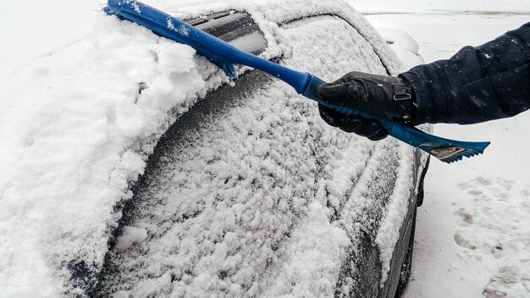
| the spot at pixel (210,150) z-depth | 0.560 m. |
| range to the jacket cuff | 0.690 m. |
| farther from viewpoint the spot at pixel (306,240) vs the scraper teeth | The scraper teeth. |
